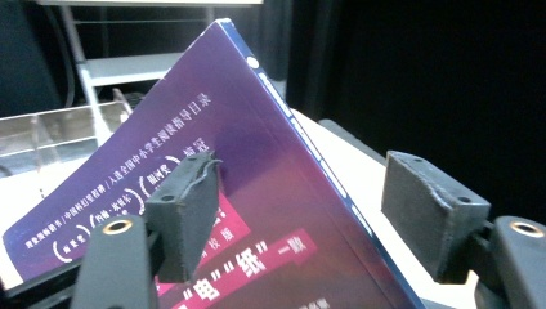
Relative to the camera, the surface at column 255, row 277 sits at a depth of 0.10 metres.
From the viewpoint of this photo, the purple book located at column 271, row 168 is 0.08 metres away.
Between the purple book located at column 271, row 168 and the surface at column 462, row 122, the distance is 1.25 metres.
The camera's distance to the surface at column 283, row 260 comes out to 0.09 metres.
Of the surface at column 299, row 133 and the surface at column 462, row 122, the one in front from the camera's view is the surface at column 299, row 133.
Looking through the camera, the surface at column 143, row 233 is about 0.07 metres away.
